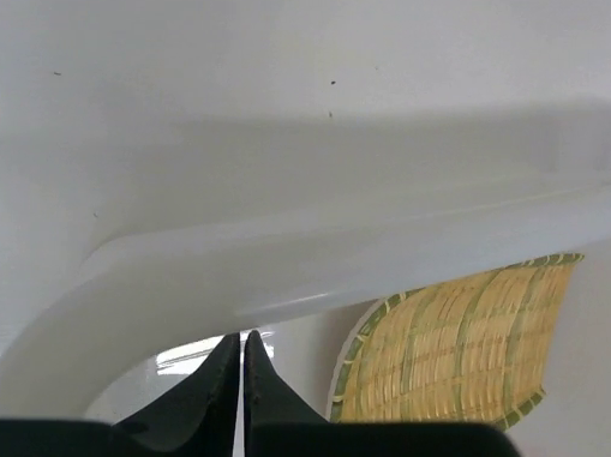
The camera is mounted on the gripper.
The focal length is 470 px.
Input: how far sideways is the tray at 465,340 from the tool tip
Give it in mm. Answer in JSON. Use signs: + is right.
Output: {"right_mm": 144}
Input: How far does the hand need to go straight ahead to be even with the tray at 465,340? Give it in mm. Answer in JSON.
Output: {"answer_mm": 92}
